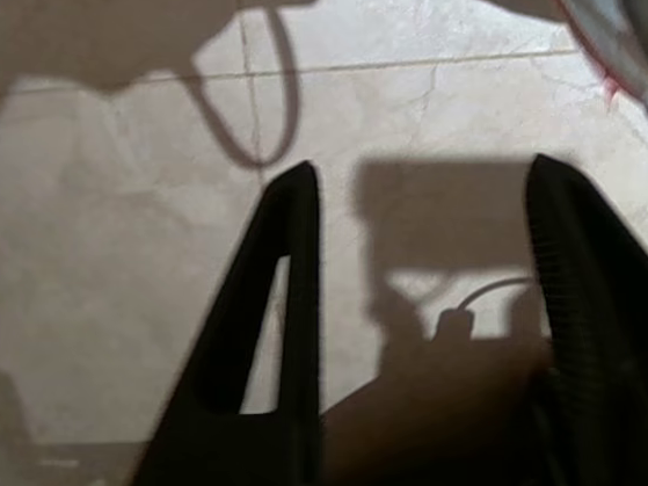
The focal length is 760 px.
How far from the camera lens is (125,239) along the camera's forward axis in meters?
0.530

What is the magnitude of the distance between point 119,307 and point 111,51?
193 millimetres

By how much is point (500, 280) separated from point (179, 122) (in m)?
0.259

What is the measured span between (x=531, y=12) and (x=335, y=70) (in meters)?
0.125

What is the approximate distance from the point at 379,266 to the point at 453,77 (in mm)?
149

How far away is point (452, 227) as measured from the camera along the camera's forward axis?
0.537 m

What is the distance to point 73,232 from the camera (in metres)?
0.527

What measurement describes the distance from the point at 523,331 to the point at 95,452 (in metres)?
0.361

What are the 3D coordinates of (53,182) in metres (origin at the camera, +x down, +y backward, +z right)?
(-0.040, -0.508, -0.180)

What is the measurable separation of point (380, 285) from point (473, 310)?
0.245 feet

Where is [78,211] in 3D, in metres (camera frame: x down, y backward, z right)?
(-0.022, -0.518, -0.167)

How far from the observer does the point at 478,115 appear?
1.612 ft

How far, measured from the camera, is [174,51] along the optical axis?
1.499ft

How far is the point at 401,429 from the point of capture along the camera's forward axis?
2.039ft

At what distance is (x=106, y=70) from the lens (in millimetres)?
464

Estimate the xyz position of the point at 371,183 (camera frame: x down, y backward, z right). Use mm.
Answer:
(-40, -514, 31)

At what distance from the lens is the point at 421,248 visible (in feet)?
1.783

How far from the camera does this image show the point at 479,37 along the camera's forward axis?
1.516 feet
